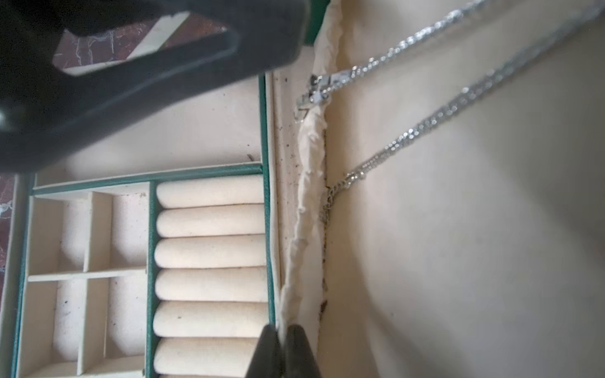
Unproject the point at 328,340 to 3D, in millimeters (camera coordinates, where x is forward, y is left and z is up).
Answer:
(123, -10, -60)

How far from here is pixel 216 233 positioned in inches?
6.83

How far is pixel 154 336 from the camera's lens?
0.18 m

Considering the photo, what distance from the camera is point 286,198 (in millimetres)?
133

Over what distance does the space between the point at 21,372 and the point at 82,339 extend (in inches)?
1.65

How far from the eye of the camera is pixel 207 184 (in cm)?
17.2

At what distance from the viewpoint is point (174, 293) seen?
6.83 inches

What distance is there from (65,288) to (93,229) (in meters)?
0.06

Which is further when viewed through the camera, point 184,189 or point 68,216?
point 68,216

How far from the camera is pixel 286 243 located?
133mm

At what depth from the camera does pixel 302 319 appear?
0.12m

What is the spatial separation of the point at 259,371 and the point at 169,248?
123 mm

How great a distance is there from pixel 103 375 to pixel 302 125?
19.6cm

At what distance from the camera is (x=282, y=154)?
13.3cm

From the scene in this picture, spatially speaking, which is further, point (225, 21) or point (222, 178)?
point (222, 178)

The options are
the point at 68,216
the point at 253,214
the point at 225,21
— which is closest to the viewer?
the point at 225,21

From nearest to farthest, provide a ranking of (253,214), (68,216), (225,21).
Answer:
(225,21), (253,214), (68,216)

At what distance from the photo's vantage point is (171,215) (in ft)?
0.57

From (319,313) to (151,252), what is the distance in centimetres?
11.5

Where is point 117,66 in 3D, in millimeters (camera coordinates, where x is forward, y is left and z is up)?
(58, 41, 25)

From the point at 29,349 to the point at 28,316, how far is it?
21 mm

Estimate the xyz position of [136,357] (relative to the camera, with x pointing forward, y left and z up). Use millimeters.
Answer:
(186, 113, -107)
